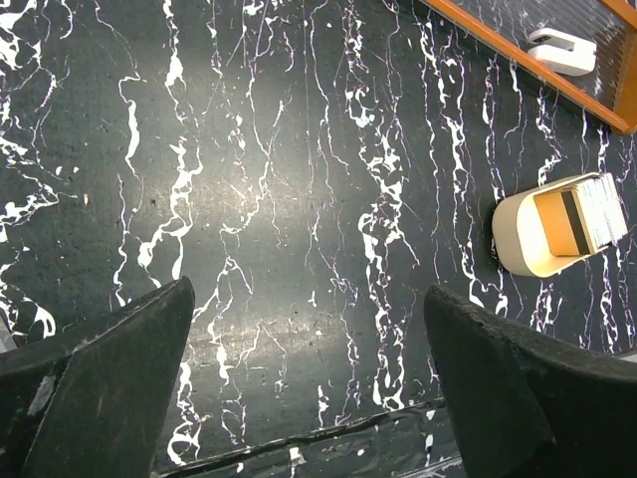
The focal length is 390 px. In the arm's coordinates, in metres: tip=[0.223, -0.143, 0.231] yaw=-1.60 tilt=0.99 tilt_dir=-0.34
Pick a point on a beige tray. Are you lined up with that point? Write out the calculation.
Beige tray: pixel (525, 254)
Going straight down, the gripper lands at: (208, 273)
Offset right in the picture ≈ 0.348 m
Offset up in the picture ≈ 0.020 m
Picture right, in the arm's axes = (cos(yaw), sin(yaw)) = (cos(-1.60), sin(-1.60)) = (-0.029, -1.000)
Picture up, in the arm's axes = (-sin(yaw), cos(yaw)) = (1.000, -0.029)
Move = offset right * picture right + offset up * picture up = 0.348 * (-0.029, -1.000) + 0.020 * (1.000, -0.029) = (0.010, -0.349) m
Target = tip + move = (0.223, -0.143) + (0.010, -0.349) = (0.233, -0.492) m
Distance to move = sqrt(0.010^2 + (-0.349)^2) = 0.349 m
Lined up (within 0.02 m)? 0.349 >= 0.02, so no
